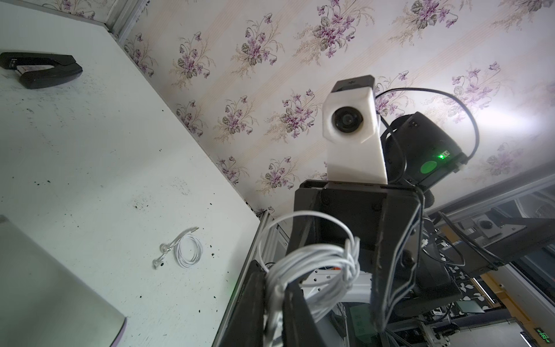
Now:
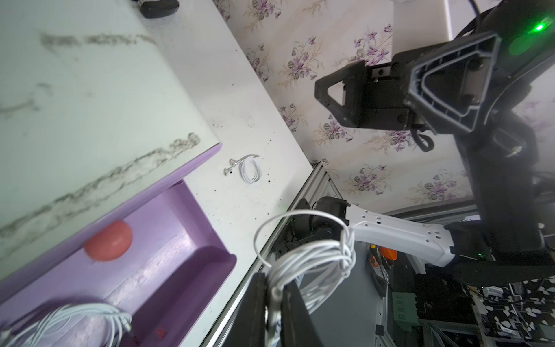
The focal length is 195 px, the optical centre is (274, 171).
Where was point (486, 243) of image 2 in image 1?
[417, 283]
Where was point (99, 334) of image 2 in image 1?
out of view
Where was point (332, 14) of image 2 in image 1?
[259, 77]
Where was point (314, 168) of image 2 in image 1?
[261, 219]
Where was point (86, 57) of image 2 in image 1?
out of view
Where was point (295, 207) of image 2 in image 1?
[244, 276]
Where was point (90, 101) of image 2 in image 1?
out of view
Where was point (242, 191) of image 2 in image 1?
[179, 282]
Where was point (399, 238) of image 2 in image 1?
[350, 296]
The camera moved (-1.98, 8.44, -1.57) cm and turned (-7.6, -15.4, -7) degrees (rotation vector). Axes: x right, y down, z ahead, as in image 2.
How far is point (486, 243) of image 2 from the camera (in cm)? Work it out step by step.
Same point in image 1: (417, 283)
Lens distortion: small, but non-square pixels can throw off triangulation
Depth by eye ≈ 34.9 cm
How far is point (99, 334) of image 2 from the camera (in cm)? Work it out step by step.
Same point in image 1: out of view, so can't triangulate
Depth by eye ≈ 18.3 cm
